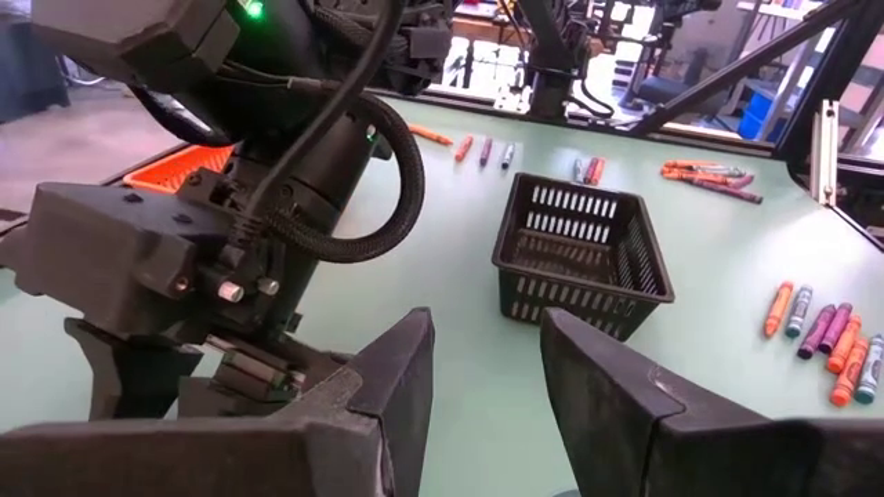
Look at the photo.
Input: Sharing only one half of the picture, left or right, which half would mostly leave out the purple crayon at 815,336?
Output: Left.
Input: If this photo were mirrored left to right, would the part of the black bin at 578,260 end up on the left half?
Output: Yes.
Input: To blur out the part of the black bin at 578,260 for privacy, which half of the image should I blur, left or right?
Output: Right.
